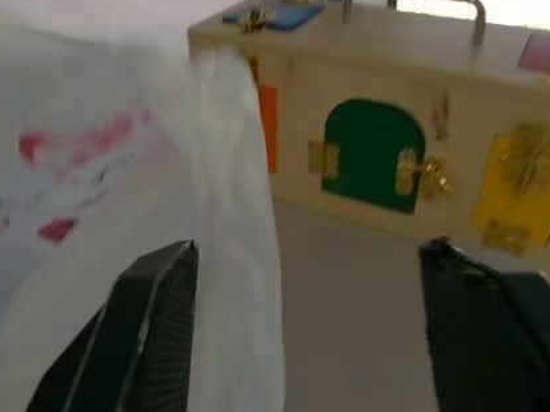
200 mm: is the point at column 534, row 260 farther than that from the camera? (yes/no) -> Yes.
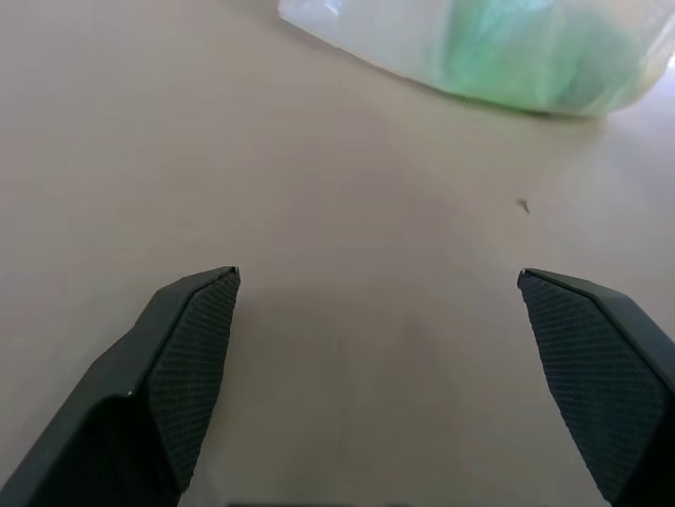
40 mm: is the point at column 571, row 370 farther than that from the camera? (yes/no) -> Yes.
